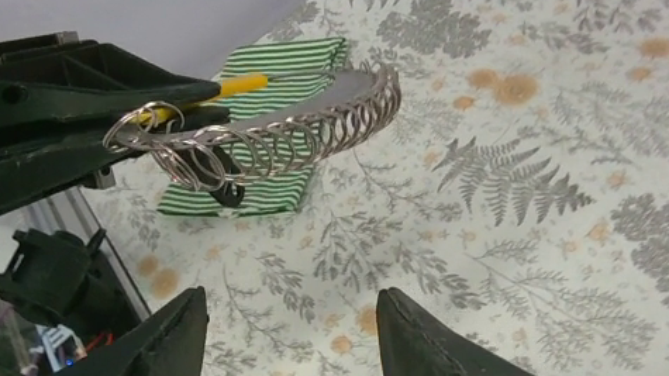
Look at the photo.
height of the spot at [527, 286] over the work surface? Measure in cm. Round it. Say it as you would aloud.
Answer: Zero centimetres
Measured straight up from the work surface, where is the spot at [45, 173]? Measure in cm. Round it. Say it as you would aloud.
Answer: Thirty-five centimetres
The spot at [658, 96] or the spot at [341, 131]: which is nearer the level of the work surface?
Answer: The spot at [658, 96]
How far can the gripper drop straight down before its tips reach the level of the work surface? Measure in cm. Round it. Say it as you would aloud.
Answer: Thirty-six centimetres
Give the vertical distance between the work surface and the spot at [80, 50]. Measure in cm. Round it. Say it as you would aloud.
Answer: Thirty-six centimetres
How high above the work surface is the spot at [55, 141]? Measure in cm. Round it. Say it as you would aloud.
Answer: Thirty-six centimetres
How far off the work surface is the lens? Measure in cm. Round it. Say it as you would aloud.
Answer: Forty-eight centimetres
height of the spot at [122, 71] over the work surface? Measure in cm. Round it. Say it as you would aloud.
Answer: Thirty-five centimetres
